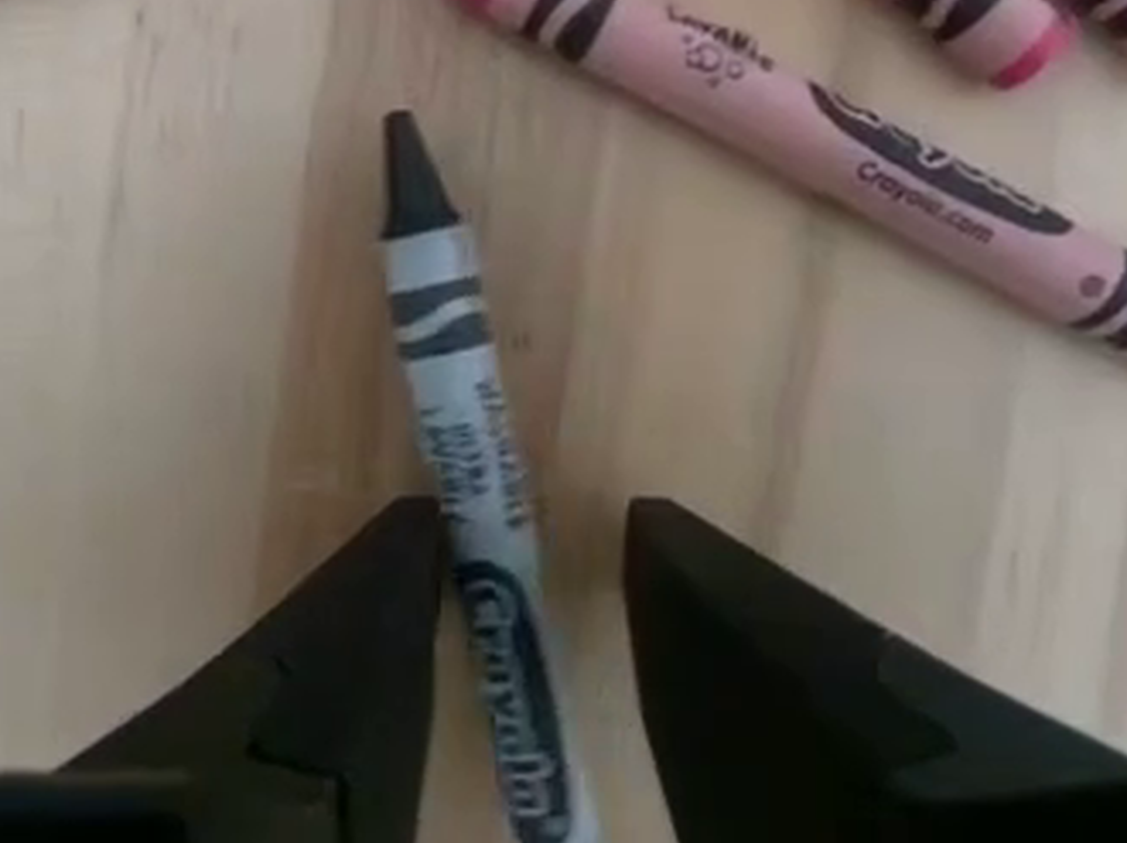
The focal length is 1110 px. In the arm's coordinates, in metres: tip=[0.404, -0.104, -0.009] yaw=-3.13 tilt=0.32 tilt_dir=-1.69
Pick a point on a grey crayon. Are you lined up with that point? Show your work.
Grey crayon: pixel (476, 530)
Going straight down, the gripper lands at: (547, 536)
Offset right in the picture: about -0.008 m
Offset up in the picture: about 0.003 m
Picture right, in the arm's axes = (cos(yaw), sin(yaw)) = (cos(-3.13), sin(-3.13)) = (-1.000, -0.012)
Picture up, in the arm's axes = (-sin(yaw), cos(yaw)) = (0.012, -1.000)
Move = offset right * picture right + offset up * picture up = -0.008 * (-1.000, -0.012) + 0.003 * (0.012, -1.000) = (0.008, -0.003) m
Target = tip + move = (0.404, -0.104) + (0.008, -0.003) = (0.412, -0.107) m
Distance to move = sqrt(0.008^2 + (-0.003)^2) = 0.009 m
Lined up (within 0.02 m)? 0.009 < 0.02, so yes
